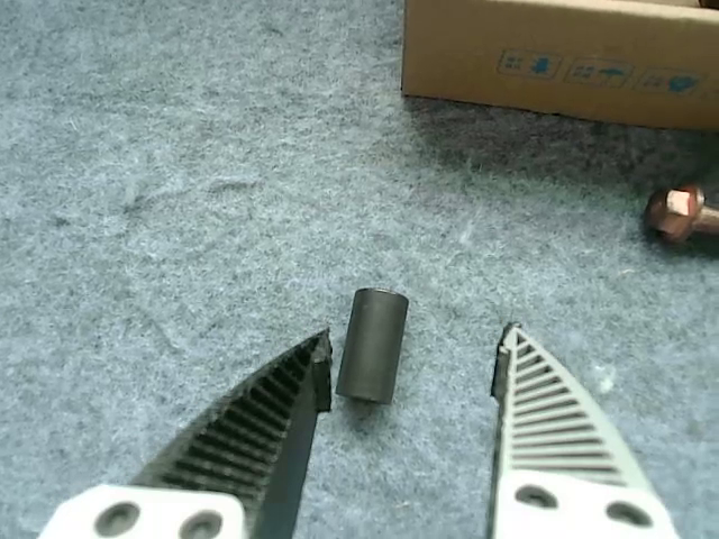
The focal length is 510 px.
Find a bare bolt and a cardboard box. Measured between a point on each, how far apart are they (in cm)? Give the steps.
Bare bolt: at (677, 212), depth ≈ 16.2 cm
Cardboard box: at (610, 61), depth ≈ 15.9 cm
Gap across the image ≈ 5.2 cm
Depth gap = 16.2 − 15.9 = 0.3 cm
Total distance = √(gap across the image² + depth gap²) = √(5.2² + 0.3²) = 5.2 cm
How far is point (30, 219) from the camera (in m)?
0.190
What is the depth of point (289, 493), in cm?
9.6
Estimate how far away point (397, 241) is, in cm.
17.9
